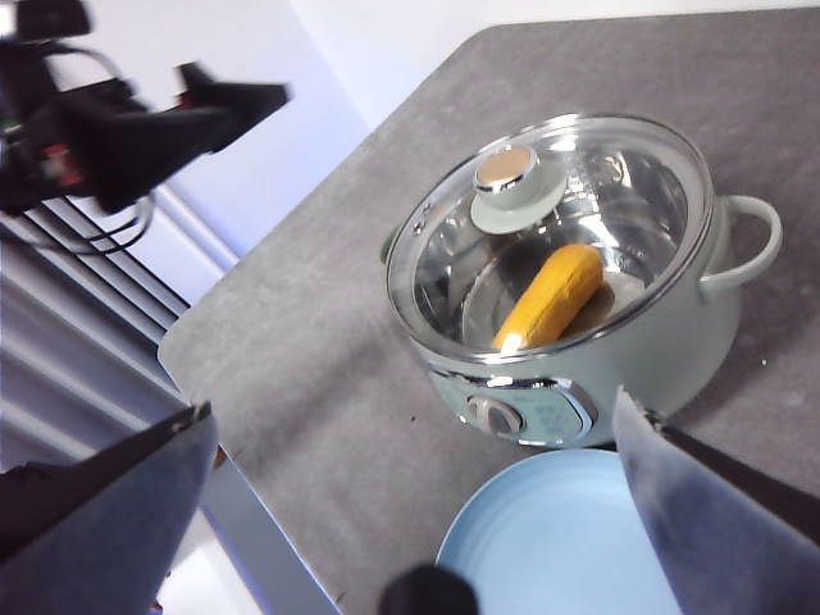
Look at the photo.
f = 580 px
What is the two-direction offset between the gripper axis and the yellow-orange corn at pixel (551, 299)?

98mm right and 79mm down

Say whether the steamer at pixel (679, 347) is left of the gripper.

No

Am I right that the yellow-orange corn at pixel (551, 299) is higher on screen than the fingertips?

Yes

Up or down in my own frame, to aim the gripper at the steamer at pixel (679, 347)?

Down

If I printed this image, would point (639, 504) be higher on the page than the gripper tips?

No

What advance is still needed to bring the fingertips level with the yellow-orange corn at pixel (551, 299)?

287mm

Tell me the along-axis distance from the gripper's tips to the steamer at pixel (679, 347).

218mm

